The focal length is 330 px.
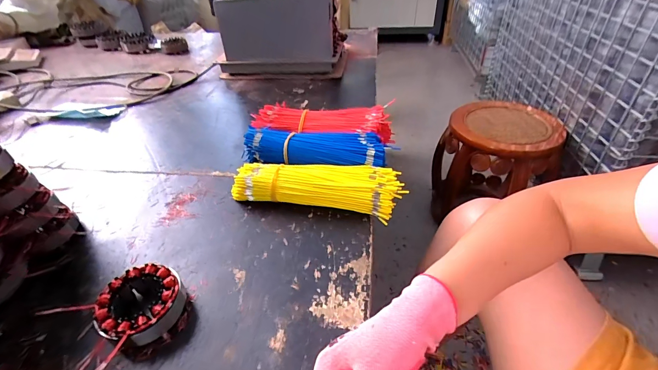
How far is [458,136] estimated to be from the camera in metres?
1.002

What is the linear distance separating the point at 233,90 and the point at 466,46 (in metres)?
1.745

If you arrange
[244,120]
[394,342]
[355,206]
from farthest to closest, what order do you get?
[244,120]
[355,206]
[394,342]

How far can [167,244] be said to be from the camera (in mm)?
460

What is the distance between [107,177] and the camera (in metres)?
0.582

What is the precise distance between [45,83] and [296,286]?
1.015 metres

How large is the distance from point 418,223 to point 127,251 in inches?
37.79

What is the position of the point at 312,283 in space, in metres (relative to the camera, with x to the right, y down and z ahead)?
(-0.020, 0.120, 0.397)

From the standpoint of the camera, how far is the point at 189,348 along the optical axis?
1.138ft

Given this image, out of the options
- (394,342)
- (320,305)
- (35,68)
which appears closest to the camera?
(394,342)

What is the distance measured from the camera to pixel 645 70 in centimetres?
74.8

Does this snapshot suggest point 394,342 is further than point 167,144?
No

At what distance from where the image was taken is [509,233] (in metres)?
0.307

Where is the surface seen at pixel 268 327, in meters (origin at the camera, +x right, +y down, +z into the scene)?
(-0.067, 0.156, 0.356)

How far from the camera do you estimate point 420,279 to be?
0.920 ft

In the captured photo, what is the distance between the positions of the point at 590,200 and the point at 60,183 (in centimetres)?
75.2

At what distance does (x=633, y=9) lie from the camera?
75.6 cm

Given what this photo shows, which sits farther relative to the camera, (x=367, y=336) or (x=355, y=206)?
(x=355, y=206)

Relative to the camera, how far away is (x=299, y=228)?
1.544 feet

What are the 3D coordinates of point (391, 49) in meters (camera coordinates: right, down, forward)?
(0.461, -1.010, 2.459)

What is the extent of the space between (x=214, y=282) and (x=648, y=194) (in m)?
0.432

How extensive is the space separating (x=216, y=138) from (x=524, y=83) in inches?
45.17
